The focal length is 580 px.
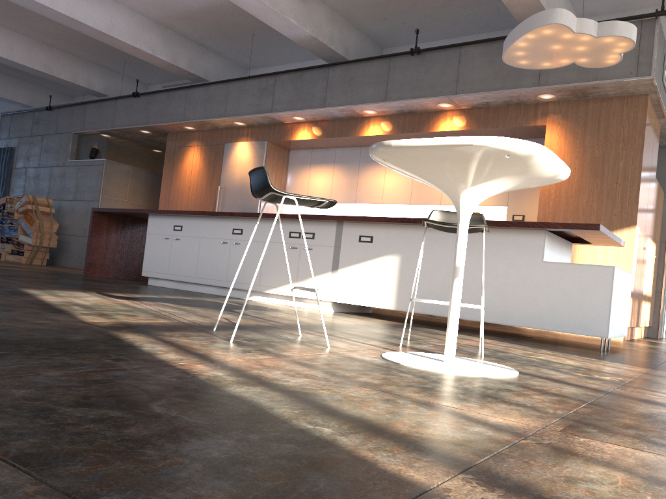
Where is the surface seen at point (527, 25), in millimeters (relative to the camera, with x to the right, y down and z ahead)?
(1478, -2071, 5026)

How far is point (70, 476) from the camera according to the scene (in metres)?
0.84

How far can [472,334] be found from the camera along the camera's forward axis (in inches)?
189

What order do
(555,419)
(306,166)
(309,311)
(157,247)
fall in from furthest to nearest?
(306,166), (157,247), (309,311), (555,419)

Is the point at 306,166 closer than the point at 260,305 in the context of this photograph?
No

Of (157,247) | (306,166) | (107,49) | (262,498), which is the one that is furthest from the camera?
(107,49)

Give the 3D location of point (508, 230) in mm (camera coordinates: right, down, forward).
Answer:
(1265, -261, 4834)

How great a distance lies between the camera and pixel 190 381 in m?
1.63

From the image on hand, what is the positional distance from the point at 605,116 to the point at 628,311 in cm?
256

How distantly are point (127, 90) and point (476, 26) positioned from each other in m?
7.42

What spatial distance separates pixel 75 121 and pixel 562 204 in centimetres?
971

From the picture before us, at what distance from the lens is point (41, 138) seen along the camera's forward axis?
12316 millimetres

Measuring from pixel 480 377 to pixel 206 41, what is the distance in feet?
28.5

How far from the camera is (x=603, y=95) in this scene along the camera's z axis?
6487 millimetres

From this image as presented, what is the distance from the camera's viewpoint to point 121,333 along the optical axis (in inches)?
97.3

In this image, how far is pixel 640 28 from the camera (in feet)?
19.4

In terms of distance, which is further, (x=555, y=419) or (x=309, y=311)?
(x=309, y=311)

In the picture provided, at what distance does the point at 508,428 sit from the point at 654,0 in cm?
702

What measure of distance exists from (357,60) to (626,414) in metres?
6.77

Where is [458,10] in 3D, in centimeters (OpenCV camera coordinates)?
(130, -326, 745)

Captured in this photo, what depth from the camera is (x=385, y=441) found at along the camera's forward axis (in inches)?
48.0

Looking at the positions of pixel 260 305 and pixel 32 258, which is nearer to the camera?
pixel 260 305

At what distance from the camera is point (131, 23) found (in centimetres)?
852
